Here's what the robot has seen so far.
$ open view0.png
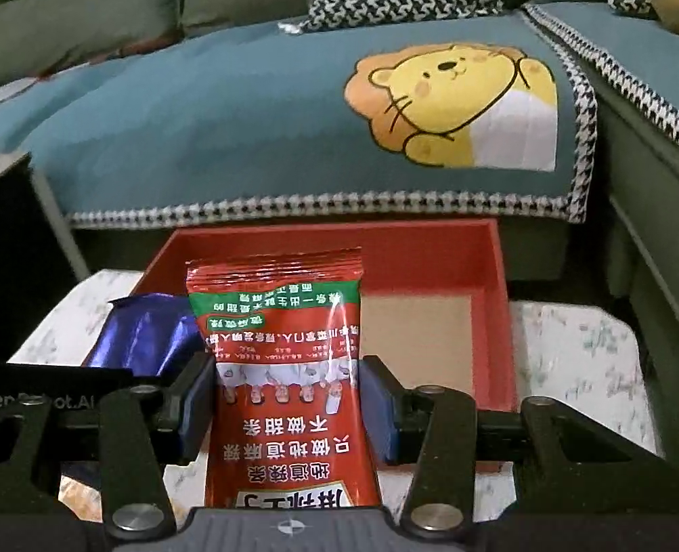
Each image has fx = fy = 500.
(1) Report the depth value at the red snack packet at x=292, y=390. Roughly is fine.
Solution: 13 centimeters
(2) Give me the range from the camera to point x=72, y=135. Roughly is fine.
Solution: 61 centimeters
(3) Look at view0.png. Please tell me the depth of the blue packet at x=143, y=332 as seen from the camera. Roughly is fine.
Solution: 21 centimeters
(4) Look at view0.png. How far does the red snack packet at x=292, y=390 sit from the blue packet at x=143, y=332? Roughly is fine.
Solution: 11 centimeters
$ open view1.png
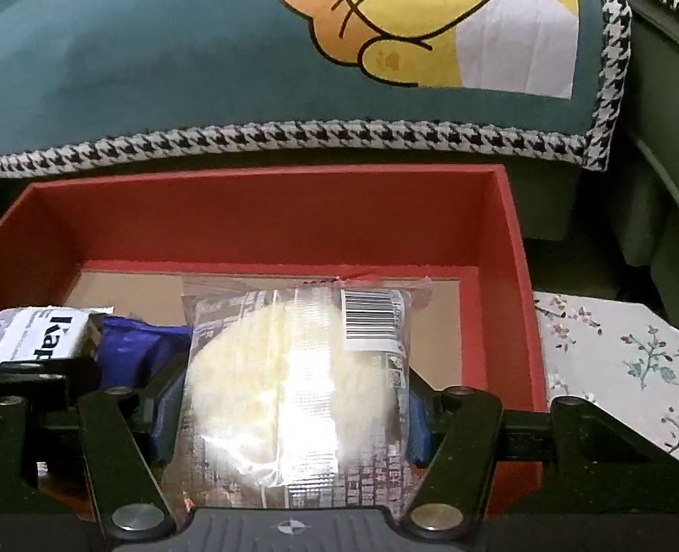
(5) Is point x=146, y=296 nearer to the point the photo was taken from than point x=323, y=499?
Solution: no
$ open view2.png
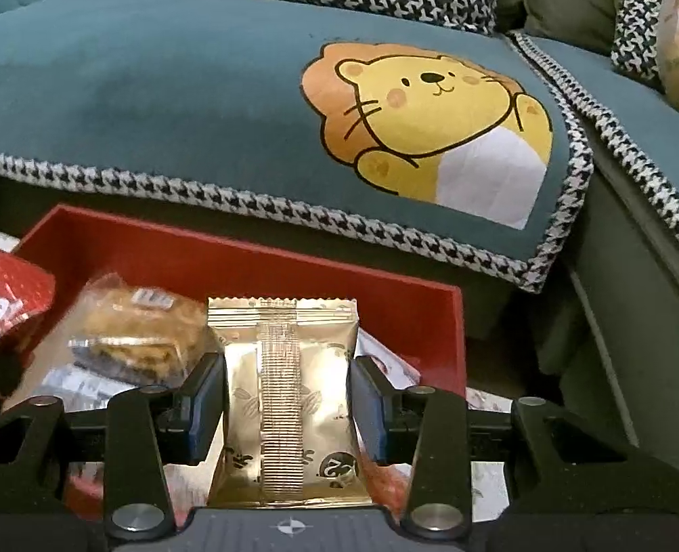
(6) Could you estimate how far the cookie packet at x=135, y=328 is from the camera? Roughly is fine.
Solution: 28 centimeters
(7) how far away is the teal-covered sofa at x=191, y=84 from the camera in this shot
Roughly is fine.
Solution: 42 centimeters
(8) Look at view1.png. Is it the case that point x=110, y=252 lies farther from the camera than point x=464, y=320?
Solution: yes
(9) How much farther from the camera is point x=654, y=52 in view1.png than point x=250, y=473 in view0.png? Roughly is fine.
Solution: 20 centimeters
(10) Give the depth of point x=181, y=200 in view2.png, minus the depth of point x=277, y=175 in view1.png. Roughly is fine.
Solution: 21 centimeters
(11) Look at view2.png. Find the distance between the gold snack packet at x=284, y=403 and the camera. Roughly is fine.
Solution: 14 centimeters
